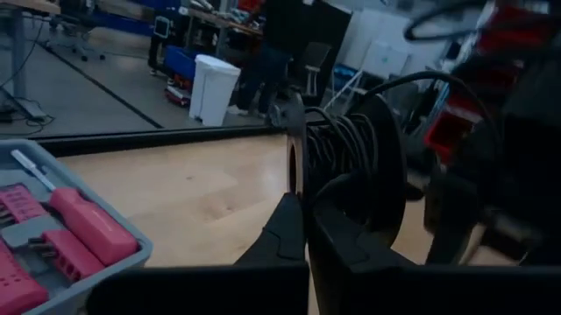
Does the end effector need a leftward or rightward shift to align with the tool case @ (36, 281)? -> left
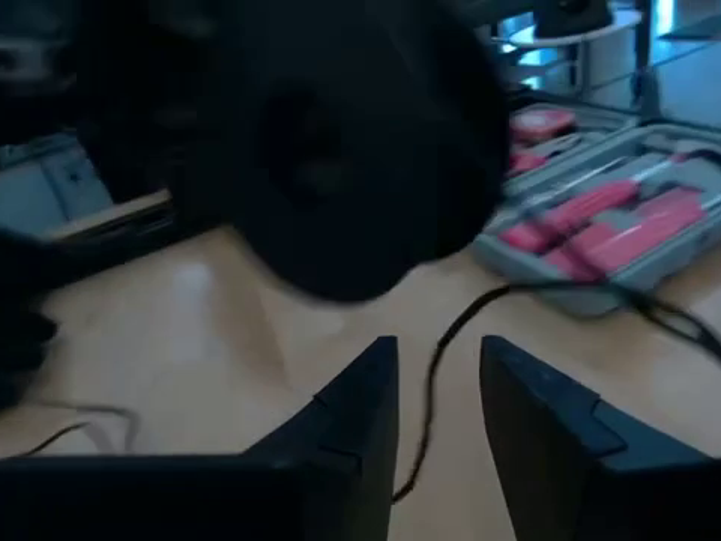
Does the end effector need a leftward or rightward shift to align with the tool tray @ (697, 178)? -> right
